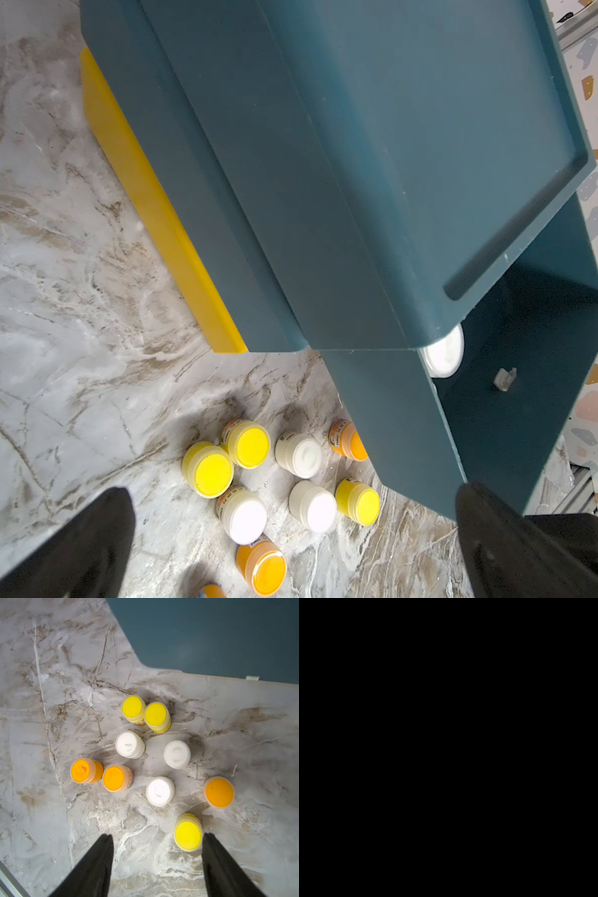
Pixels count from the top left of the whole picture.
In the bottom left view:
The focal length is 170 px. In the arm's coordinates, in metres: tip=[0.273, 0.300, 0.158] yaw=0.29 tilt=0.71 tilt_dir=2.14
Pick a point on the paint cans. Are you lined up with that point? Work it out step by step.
Paint cans: pixel (160, 791)
Spot straight below the gripper: (182, 809)
Gap right in the picture ≈ -0.023 m
Gap up in the picture ≈ 0.023 m
Picture right, in the arm's axes = (cos(yaw), sin(yaw)) = (cos(0.29), sin(0.29)) = (0.958, 0.286)
Picture up, in the arm's axes = (-sin(yaw), cos(yaw)) = (-0.286, 0.958)
Move = gap right × picture right + gap up × picture up = -0.023 × (0.958, 0.286) + 0.023 × (-0.286, 0.958) = (-0.029, 0.015) m
Goal = tip + move = (0.273, 0.300) + (-0.029, 0.015) = (0.244, 0.315) m
Distance to move = √((-0.029)² + 0.015²) = 0.033 m
Lined up (within 0.02 m)? 0.033 ≥ 0.02, so no
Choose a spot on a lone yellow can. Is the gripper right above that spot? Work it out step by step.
Lone yellow can: pixel (188, 832)
Spot straight below the gripper: (182, 809)
Gap right in the picture ≈ 0.009 m
Gap up in the picture ≈ -0.019 m
Picture right, in the arm's axes = (cos(yaw), sin(yaw)) = (cos(0.29), sin(0.29)) = (0.958, 0.286)
Picture up, in the arm's axes = (-sin(yaw), cos(yaw)) = (-0.286, 0.958)
Move = gap right × picture right + gap up × picture up = 0.009 × (0.958, 0.286) + (-0.019) × (-0.286, 0.958) = (0.014, -0.016) m
Goal = tip + move = (0.273, 0.300) + (0.014, -0.016) = (0.287, 0.284) m
Distance to move = √(0.014² + (-0.016)²) = 0.021 m
Lined up (within 0.02 m)? 0.021 ≥ 0.02, so no
